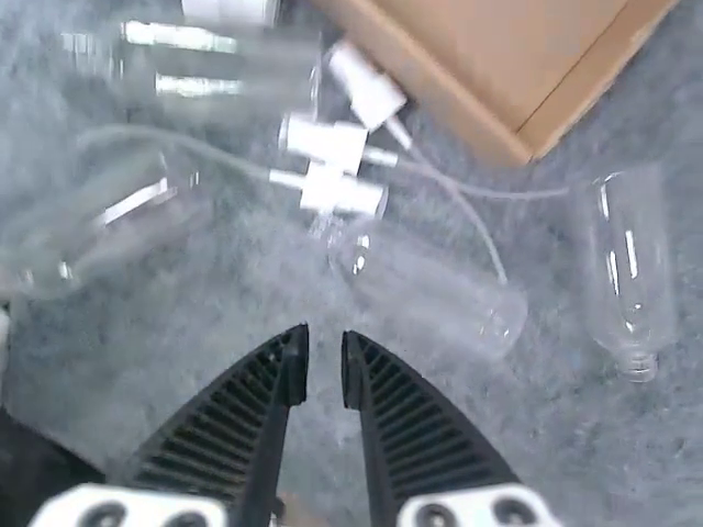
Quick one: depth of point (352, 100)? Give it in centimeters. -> 24.9
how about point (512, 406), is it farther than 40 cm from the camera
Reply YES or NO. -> NO
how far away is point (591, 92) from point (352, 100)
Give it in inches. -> 4.3
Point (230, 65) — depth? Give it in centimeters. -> 25.2
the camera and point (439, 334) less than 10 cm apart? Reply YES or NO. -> NO
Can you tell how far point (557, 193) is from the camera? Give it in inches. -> 10.6
